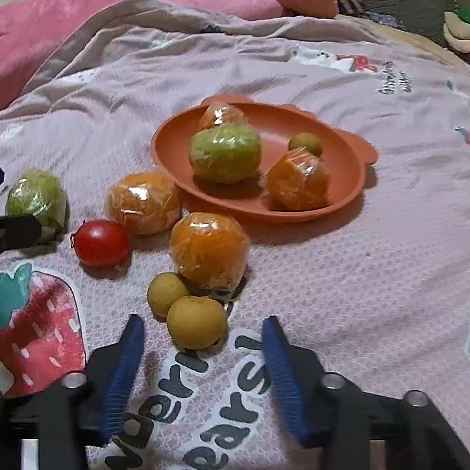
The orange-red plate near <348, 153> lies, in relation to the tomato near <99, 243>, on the right side of it in the image.
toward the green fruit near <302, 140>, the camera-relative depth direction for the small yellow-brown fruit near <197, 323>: farther
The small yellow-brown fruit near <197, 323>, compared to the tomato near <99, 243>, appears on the right side in the image.
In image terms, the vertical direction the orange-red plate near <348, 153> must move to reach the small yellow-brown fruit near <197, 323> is down.
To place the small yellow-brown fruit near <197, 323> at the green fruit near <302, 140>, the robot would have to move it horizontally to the right in the image.
